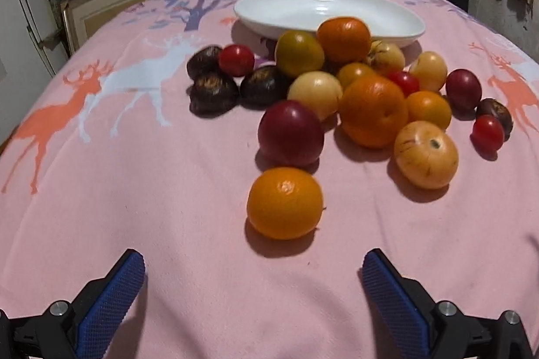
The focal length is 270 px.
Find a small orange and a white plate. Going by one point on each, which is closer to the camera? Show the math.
Small orange: pixel (284, 202), depth: about 11.7 cm
White plate: pixel (270, 13), depth: about 34.4 cm
Compare the depths: 11.7 < 34.4
Answer: small orange
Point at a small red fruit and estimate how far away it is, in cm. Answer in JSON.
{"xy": [403, 80], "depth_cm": 18.8}
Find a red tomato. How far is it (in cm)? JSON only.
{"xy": [236, 60], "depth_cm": 19.6}
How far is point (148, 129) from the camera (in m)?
0.20
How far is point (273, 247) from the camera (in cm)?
13.3
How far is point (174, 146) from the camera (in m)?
0.19
